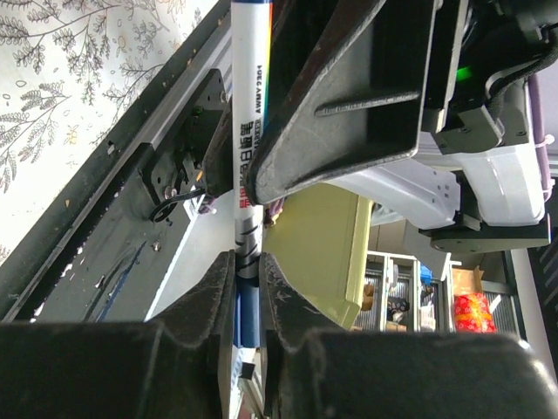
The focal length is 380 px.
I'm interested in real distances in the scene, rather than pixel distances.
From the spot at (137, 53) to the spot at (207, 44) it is 0.165 m.
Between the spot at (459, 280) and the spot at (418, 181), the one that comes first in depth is the spot at (418, 181).
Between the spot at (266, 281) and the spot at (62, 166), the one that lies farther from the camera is the spot at (62, 166).
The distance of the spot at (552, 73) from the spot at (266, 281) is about 0.678 m.
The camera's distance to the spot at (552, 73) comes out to 0.595 m.
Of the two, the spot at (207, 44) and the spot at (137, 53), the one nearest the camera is the spot at (137, 53).
